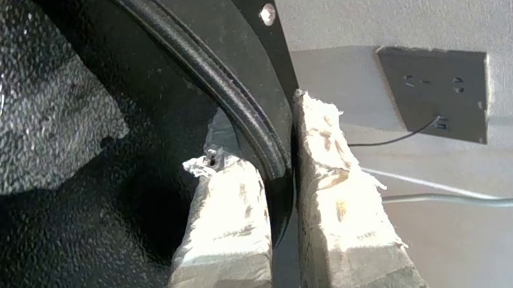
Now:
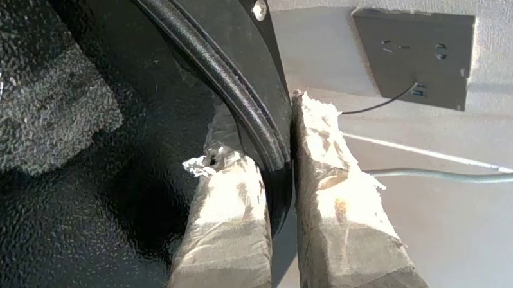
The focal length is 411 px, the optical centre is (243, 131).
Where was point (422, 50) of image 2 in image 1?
[442, 85]
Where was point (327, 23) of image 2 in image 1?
[355, 61]
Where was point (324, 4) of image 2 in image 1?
[353, 44]
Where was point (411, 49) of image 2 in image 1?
[432, 84]
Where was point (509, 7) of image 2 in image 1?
out of view
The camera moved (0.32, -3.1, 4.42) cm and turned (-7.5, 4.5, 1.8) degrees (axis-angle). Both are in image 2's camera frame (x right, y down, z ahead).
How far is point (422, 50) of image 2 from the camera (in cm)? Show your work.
Match in image 1: (442, 85)
Lens distortion: small
With the camera's turn undone = (442, 85) rotated by (7.5, -4.5, -1.8) degrees = (405, 26)
Disparity in y = 26 − 50 = -24 px
Pixels from centre = 26 − 131 = -105 px
Depth = (focal length × move down − pixels from centre × move ahead) ÷ disparity = (411 × (-3.1) − (-105) × 4.42) ÷ (-24) = (-1274.1 − (-464.1)) ÷ (-24) = -810 ÷ (-24) = 33.8 cm
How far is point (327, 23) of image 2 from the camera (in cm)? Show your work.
Match in image 1: (355, 61)
Lens distortion: small
With the camera's turn undone = (355, 61) rotated by (7.5, -4.5, -1.8) degrees = (321, 3)
Disparity in y = 3 − 23 = -20 px
Pixels from centre = 3 − 131 = -128 px
Depth = (focal length × move down − pixels from centre × move ahead) ÷ disparity = (411 × (-3.1) − (-128) × 4.42) ÷ (-20) = (-1274.1 − (-565.76)) ÷ (-20) = -708.34 ÷ (-20) = 35.4 cm
